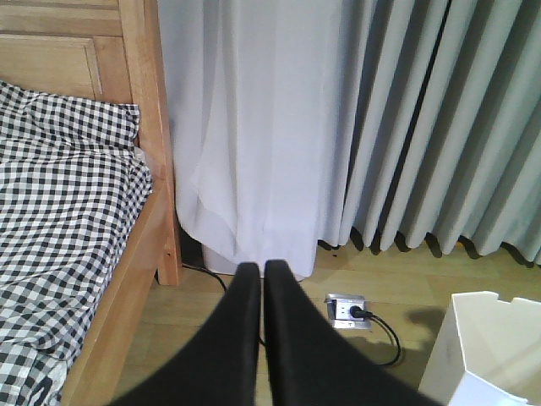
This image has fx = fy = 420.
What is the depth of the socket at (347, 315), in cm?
122.3
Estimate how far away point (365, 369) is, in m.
0.068
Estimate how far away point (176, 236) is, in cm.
121.7
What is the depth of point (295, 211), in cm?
119.3
